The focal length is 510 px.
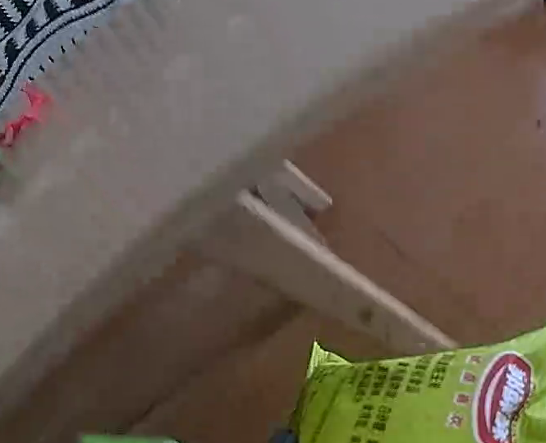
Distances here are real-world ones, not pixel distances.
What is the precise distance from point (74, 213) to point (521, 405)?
232mm

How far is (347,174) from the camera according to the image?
0.88 m

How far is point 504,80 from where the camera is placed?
0.87m

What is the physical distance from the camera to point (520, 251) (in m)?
0.63

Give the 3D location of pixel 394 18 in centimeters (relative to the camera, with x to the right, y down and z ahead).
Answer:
(5.2, -10.0, 22.6)

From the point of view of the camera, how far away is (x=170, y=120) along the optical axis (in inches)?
10.29

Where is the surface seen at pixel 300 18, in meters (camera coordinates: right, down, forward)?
(0.010, -0.117, 0.275)

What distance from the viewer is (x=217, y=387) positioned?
0.72 m

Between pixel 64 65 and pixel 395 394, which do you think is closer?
pixel 395 394

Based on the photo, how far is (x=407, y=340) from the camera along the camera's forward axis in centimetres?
46.3

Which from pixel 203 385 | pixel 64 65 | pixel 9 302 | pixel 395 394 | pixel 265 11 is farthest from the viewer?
pixel 203 385

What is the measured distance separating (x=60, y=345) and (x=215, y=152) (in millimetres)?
108

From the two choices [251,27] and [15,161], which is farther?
[15,161]

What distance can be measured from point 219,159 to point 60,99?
1.028 ft

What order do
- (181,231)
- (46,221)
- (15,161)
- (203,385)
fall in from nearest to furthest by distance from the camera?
(181,231) < (46,221) < (15,161) < (203,385)

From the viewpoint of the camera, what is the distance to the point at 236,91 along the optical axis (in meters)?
0.24

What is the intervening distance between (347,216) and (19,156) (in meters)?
0.54

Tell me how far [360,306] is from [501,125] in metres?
0.54

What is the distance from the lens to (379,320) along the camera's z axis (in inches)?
17.31

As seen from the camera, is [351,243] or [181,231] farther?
[351,243]

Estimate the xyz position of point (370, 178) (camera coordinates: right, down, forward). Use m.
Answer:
(0.163, -0.075, 0.850)

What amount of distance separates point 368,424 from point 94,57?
490 millimetres

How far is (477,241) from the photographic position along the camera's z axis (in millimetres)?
672
